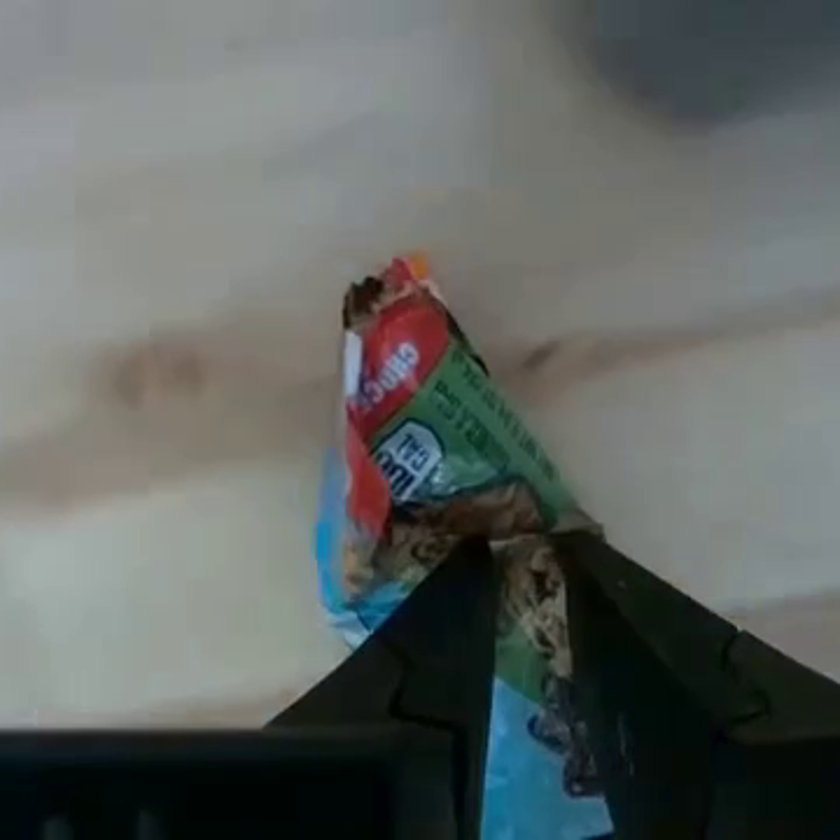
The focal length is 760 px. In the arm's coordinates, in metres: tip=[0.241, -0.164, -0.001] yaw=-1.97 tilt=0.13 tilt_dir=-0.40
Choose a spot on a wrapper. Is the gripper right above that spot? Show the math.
Wrapper: at (519, 584)
Where the gripper would land: (524, 560)
Error right in the picture ≈ -0.002 m
Error up in the picture ≈ 0.001 m
Picture right, in the arm's axes = (cos(yaw), sin(yaw)) = (cos(-1.97), sin(-1.97)) = (-0.389, -0.921)
Picture up, in the arm's axes = (-sin(yaw), cos(yaw)) = (0.921, -0.389)
Move = error right · picture right + error up · picture up = -0.002 · (-0.389, -0.921) + 0.001 · (0.921, -0.389) = (0.002, 0.001) m
Goal = tip + move = (0.241, -0.164) + (0.002, 0.001) = (0.243, -0.163) m
Length of the move = √(0.002² + 0.001²) = 0.002 m
Lined up (within 0.02 m)? 0.002 < 0.02, so yes
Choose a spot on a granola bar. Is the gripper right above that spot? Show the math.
Granola bar: at (425, 456)
Where the gripper would land: (524, 560)
Error right in the picture ≈ -0.014 m
Error up in the picture ≈ 0.018 m
Picture right, in the arm's axes = (cos(yaw), sin(yaw)) = (cos(-1.97), sin(-1.97)) = (-0.389, -0.921)
Picture up, in the arm's axes = (-sin(yaw), cos(yaw)) = (0.921, -0.389)
Move = error right · picture right + error up · picture up = -0.014 · (-0.389, -0.921) + 0.018 · (0.921, -0.389) = (0.022, 0.006) m
Goal = tip + move = (0.241, -0.164) + (0.022, 0.006) = (0.263, -0.158) m
Length of the move = √(0.022² + 0.006²) = 0.023 m
Lined up (within 0.02 m)? 0.023 ≥ 0.02, so no
